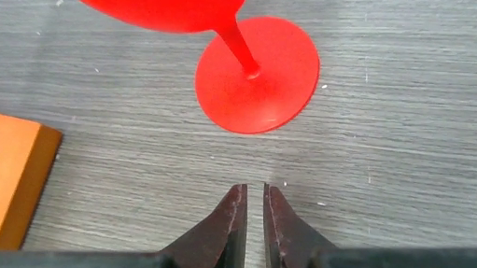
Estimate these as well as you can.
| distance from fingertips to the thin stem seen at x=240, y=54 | 7 cm |
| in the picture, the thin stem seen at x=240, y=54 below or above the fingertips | above |
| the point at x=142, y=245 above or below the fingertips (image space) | below |
